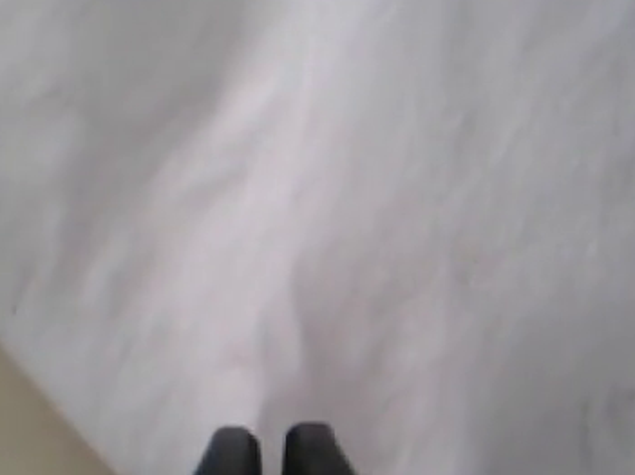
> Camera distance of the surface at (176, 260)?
7.1 in.
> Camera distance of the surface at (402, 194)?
7.0 in.
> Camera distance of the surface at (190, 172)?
7.2 in.
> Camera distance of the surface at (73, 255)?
7.1 in.
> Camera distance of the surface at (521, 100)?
6.7 in.
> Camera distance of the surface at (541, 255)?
6.6 in.
